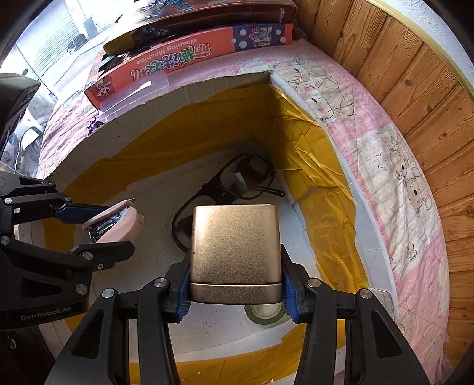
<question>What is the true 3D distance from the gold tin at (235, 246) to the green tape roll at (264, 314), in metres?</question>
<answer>Around 0.138 metres</answer>
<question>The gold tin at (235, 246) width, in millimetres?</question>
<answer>Around 46 millimetres</answer>
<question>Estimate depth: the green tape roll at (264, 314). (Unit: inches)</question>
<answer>Around 6.8 inches</answer>
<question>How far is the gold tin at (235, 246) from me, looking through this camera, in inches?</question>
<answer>Around 3.4 inches</answer>
